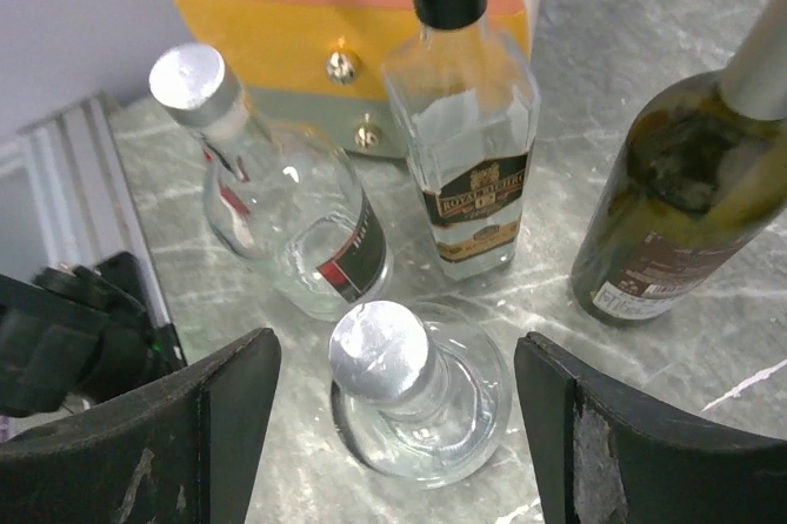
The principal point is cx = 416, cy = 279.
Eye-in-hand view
Taking the point where the gripper's fingers meet when closed as the origin, give the x, y, z location of the wine bottle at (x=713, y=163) in millimeters along the camera axes, x right, y down, z forward.
Answer: [124, -65, 52]
